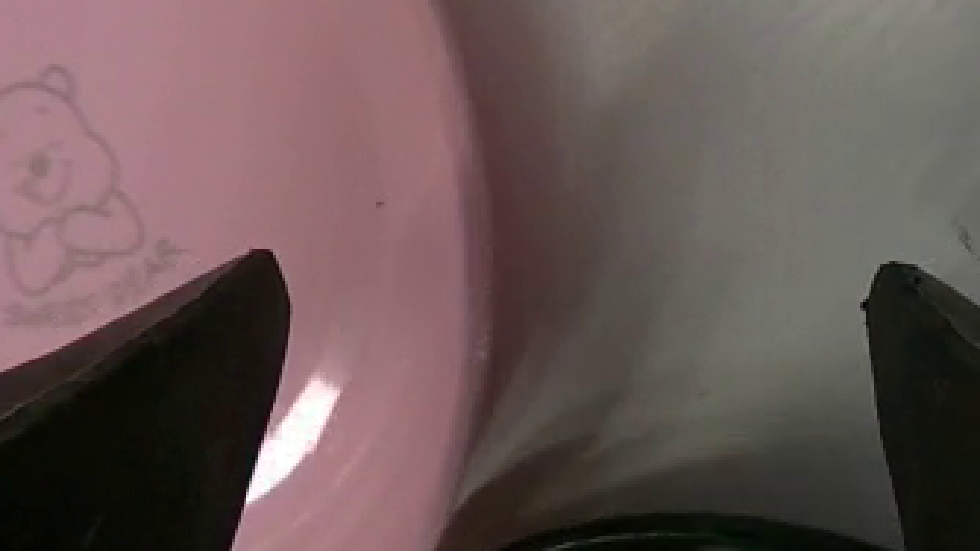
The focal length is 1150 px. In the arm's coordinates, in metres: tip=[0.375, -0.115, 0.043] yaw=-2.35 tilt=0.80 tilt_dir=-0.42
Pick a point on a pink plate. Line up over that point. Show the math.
Pink plate: pixel (66, 21)
Going straight down, the gripper lands at: (643, 248)
Gap right in the image ≈ -0.107 m
Gap up in the image ≈ 0.032 m
Image right, in the arm's axes = (cos(yaw), sin(yaw)) = (cos(-2.35), sin(-2.35)) = (-0.703, -0.711)
Image up, in the arm's axes = (-sin(yaw), cos(yaw)) = (0.711, -0.703)
Move = gap right · image right + gap up · image up = -0.107 · (-0.703, -0.711) + 0.032 · (0.711, -0.703) = (0.098, 0.054) m
New position = tip + move = (0.375, -0.115) + (0.098, 0.054) = (0.473, -0.061) m
Length of the move = √(0.098² + 0.054²) = 0.112 m
Already lined up (within 0.02 m)? 0.112 ≥ 0.02, so no
